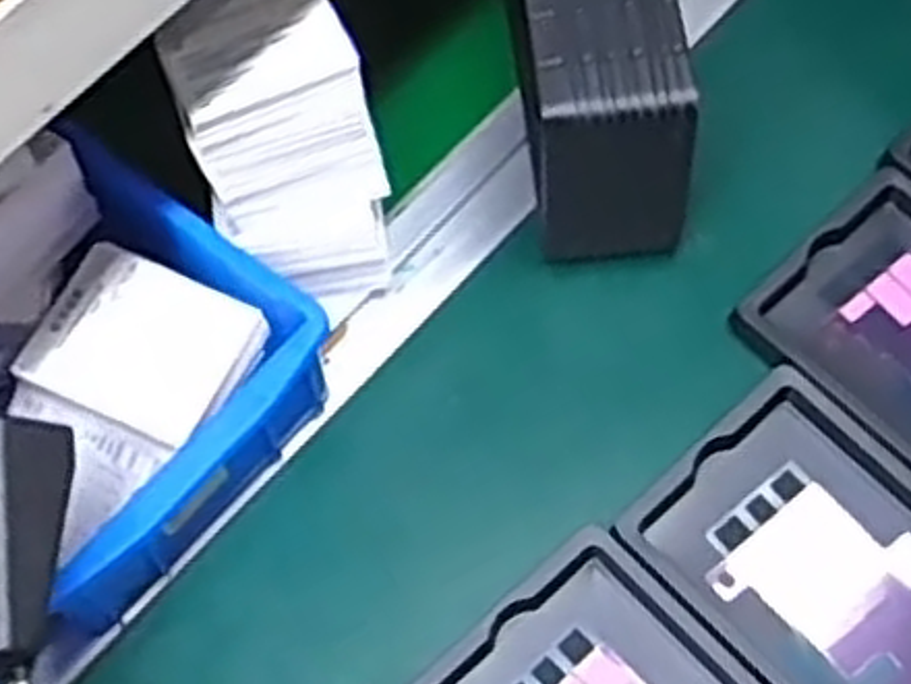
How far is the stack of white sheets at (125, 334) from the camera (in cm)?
46.8
